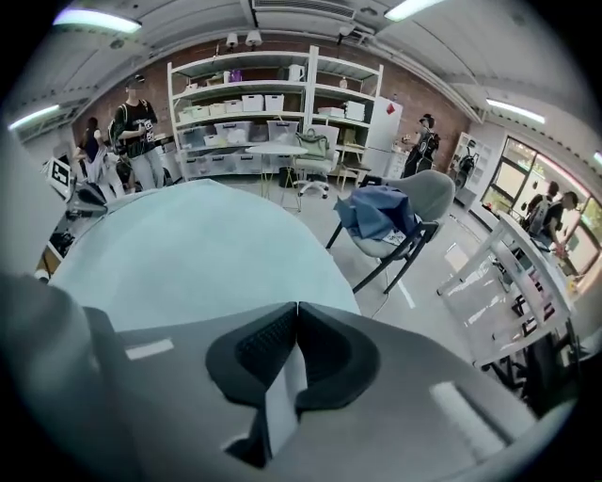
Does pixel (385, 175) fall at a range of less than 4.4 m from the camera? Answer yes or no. yes
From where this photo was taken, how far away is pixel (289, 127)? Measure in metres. about 1.64 m
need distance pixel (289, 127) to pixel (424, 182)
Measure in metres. about 1.75 m
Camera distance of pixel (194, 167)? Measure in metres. about 1.77 m
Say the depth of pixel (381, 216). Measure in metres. about 0.59 m
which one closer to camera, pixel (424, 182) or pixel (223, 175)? pixel (424, 182)
